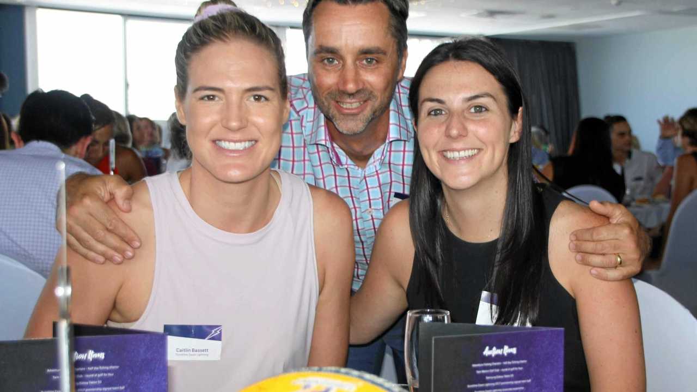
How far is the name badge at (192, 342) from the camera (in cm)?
140.0
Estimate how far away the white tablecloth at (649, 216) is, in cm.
582.8
